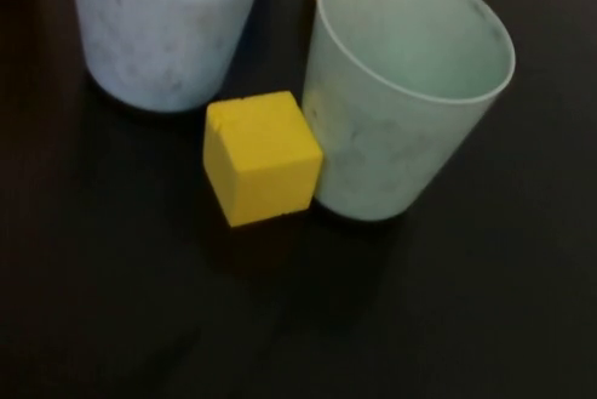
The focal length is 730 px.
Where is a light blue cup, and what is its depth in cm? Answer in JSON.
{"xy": [164, 17], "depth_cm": 28.8}
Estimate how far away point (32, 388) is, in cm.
24.8
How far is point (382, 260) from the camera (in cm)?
32.7
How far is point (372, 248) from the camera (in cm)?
32.9
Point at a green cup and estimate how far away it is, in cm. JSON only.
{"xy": [400, 90], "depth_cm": 26.0}
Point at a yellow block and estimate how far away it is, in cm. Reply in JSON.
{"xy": [260, 158], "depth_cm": 29.1}
